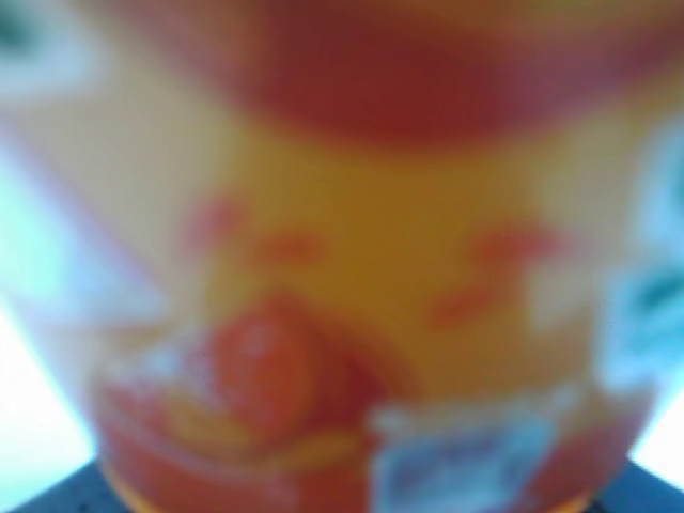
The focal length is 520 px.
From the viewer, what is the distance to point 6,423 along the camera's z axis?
0.16m

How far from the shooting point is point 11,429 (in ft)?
0.51
